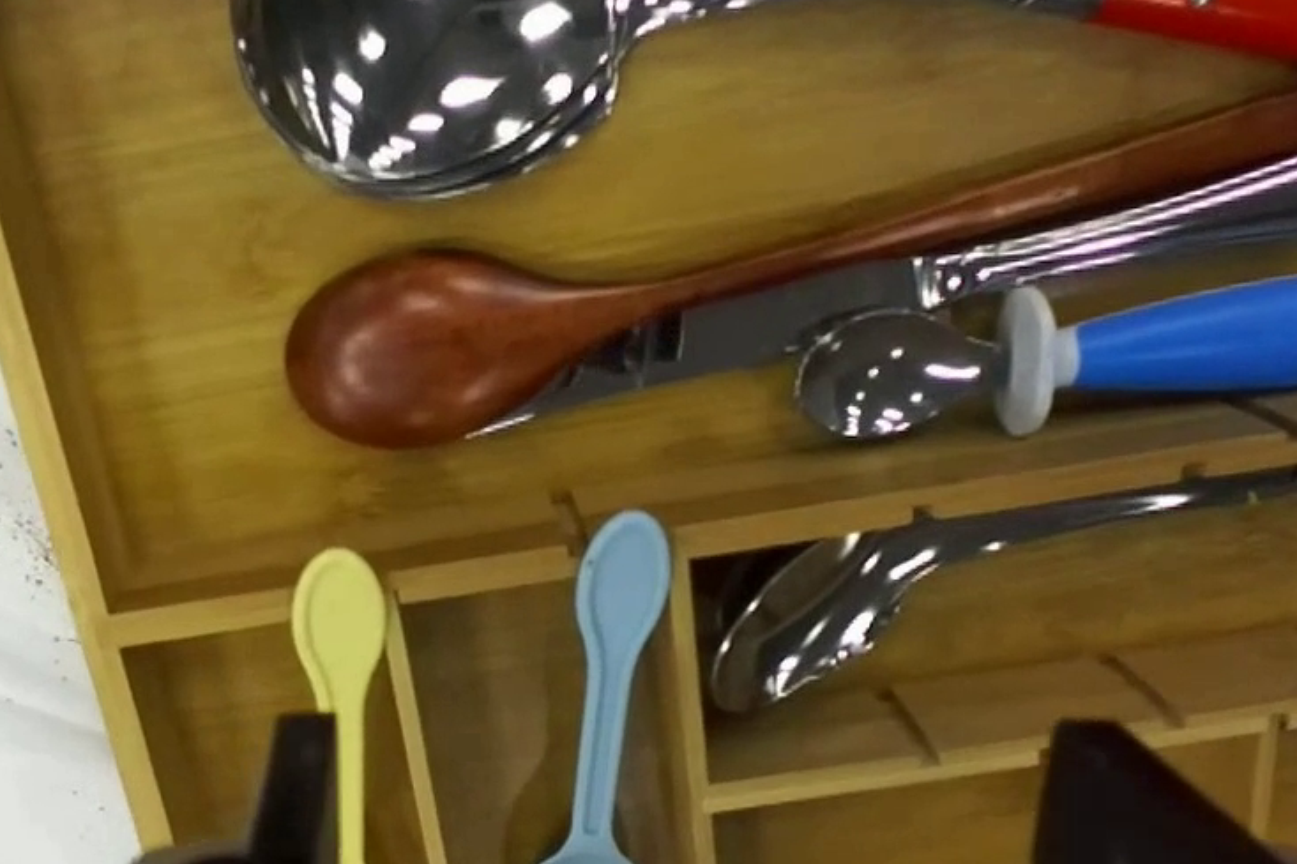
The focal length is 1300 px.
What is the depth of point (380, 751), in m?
0.301
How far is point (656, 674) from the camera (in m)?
0.295
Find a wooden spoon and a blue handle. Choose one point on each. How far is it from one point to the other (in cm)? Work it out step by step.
Wooden spoon: at (435, 336), depth ≈ 26.6 cm
Blue handle: at (1269, 336), depth ≈ 27.2 cm
Difference in the image plane ≈ 17.5 cm
Depth difference = 27.2 − 26.6 = 0.6 cm
Total distance = √(difference in the image plane² + depth difference²) = √(17.5² + 0.6²) = 17.5 cm
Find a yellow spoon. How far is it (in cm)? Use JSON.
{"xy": [341, 596], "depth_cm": 26.5}
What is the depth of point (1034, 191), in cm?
26.5
